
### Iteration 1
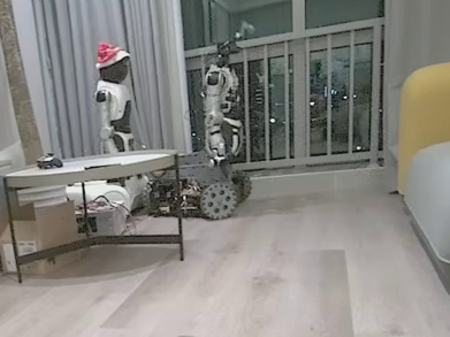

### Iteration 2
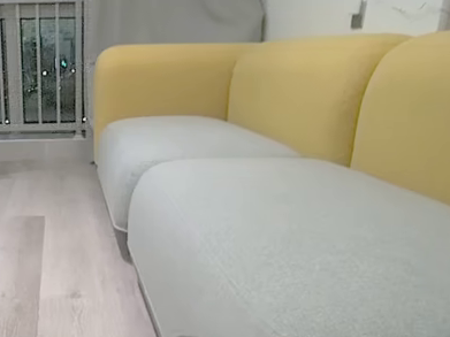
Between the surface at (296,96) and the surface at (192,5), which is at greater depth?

The surface at (192,5) is further away.

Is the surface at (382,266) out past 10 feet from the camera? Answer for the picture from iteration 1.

No

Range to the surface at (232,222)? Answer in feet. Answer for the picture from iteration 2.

Somewhere near 3 feet.

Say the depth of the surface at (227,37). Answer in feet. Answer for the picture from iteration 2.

I'd say 12 feet.

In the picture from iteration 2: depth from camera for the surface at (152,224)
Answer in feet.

4 feet, roughly.

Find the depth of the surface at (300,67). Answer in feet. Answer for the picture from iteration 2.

That's 7 feet.

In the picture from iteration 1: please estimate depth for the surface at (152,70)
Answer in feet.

I'd estimate 13 feet.

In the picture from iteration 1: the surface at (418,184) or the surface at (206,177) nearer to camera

the surface at (418,184)

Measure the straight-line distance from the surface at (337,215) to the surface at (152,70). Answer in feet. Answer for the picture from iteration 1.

About 5 feet, straight-line.

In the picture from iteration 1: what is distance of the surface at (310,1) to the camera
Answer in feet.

Roughly 13 feet.

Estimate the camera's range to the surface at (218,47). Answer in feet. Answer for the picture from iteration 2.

About 10 feet.

